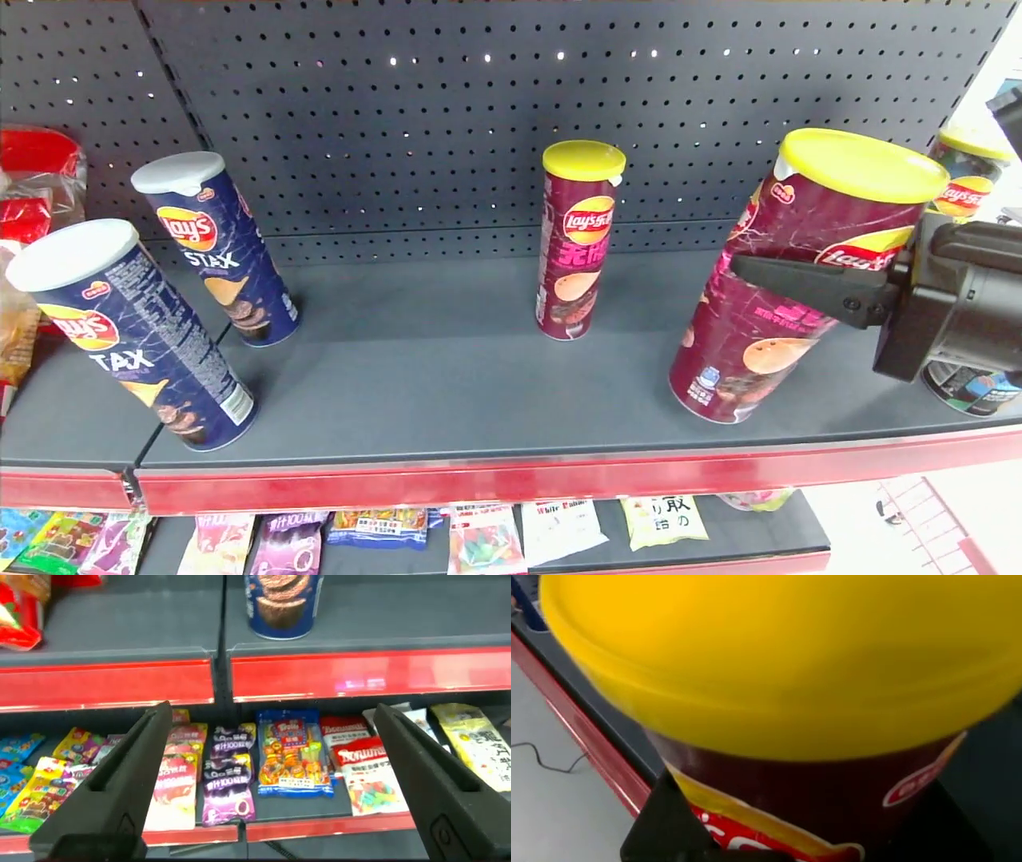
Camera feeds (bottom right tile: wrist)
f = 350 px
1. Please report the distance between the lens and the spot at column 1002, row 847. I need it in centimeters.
24.8
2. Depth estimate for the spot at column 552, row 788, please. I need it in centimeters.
125.5
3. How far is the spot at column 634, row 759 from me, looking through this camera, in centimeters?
31.7
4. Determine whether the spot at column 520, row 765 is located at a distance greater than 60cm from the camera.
yep
